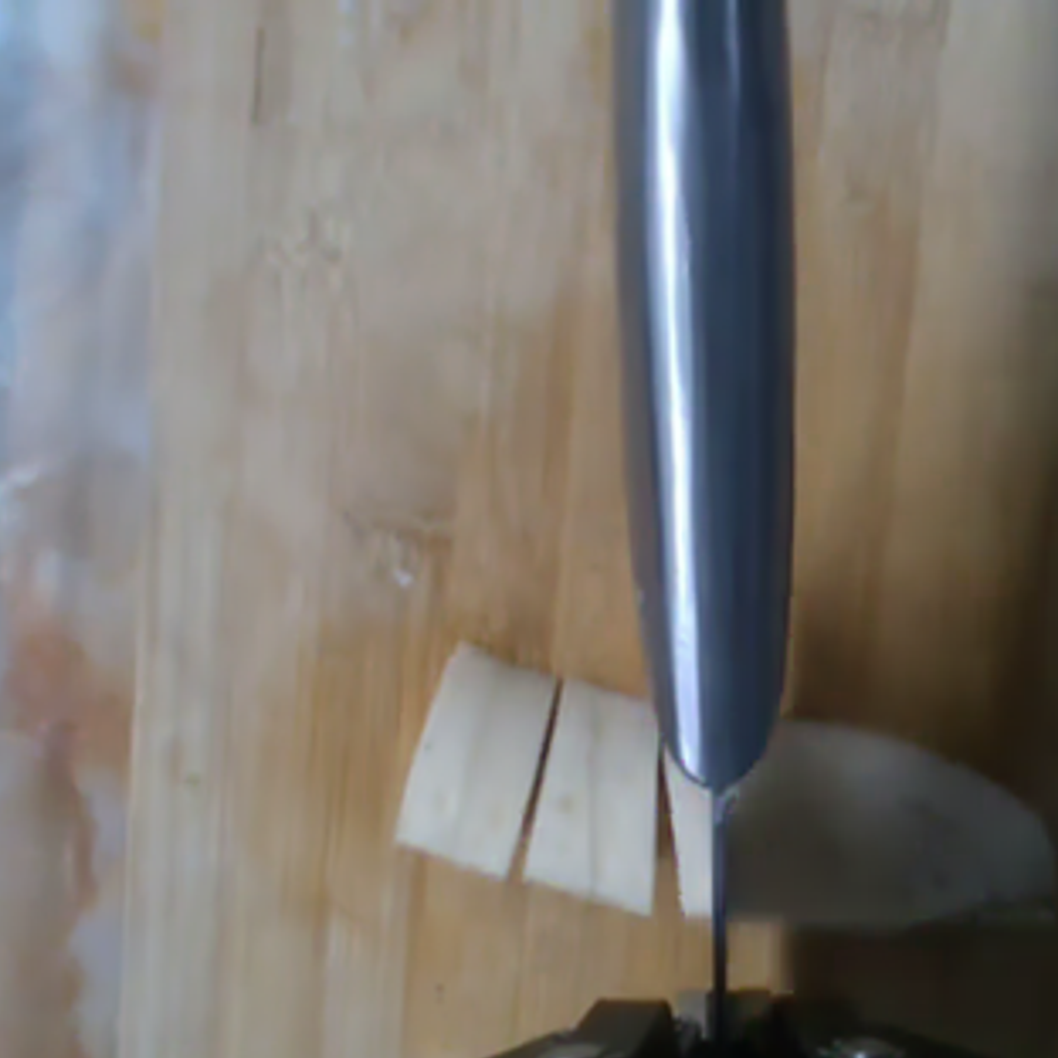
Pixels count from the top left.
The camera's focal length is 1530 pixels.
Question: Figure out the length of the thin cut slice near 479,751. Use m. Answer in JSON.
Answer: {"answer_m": 0.037}

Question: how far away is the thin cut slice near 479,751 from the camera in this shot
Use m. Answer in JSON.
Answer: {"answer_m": 0.264}

